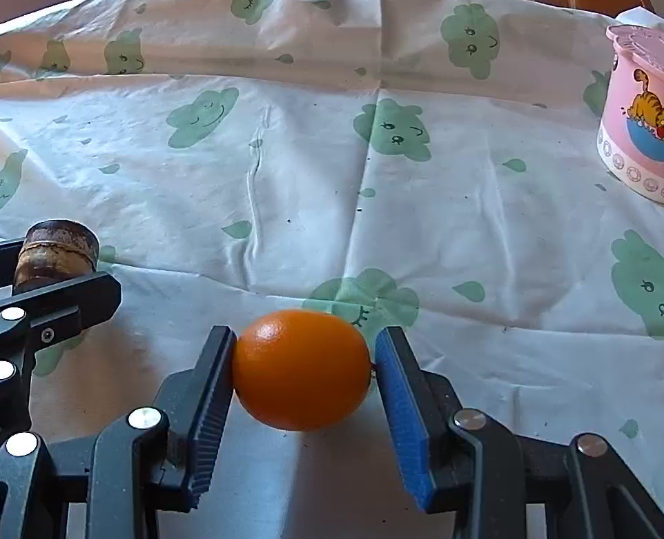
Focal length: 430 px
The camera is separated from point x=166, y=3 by 293 mm.
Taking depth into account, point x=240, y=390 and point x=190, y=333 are 51 mm apart.
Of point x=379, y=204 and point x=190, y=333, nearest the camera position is point x=190, y=333.
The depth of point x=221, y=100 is 264 mm.
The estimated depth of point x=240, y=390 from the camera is 109 mm.
